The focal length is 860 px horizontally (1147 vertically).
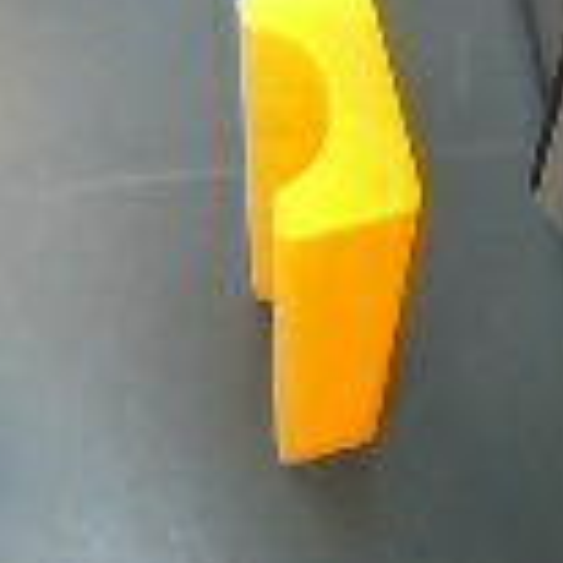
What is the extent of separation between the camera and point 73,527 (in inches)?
9.66

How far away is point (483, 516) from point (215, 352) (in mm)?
85

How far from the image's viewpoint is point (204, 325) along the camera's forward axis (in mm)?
265

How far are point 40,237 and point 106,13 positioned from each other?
70 mm

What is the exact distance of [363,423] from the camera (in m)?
0.24

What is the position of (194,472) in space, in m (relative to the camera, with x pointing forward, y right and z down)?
(0.250, -0.024, 0.040)

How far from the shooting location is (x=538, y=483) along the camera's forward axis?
24.8 centimetres

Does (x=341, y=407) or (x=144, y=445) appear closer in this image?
(x=341, y=407)

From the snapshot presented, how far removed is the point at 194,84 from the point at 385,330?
126mm

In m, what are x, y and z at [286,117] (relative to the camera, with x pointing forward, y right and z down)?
(0.197, 0.001, -0.029)

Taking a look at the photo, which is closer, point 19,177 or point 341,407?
point 341,407

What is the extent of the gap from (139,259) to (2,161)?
0.179 ft

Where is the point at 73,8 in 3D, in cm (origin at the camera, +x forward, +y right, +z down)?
(30.7, -7.5, -7.5)

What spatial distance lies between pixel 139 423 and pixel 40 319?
4.0 centimetres

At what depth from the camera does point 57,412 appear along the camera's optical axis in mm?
256

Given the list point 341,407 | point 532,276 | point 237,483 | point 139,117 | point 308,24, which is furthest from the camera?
point 139,117

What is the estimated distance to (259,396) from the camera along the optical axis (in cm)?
25.8

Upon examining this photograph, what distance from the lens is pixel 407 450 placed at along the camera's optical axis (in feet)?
0.83

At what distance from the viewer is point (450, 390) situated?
25.8 cm

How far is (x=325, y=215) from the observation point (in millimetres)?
162

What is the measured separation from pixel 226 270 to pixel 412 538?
82 millimetres

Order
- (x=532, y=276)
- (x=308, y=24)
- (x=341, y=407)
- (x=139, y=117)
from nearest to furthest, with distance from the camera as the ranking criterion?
(x=308, y=24) → (x=341, y=407) → (x=532, y=276) → (x=139, y=117)
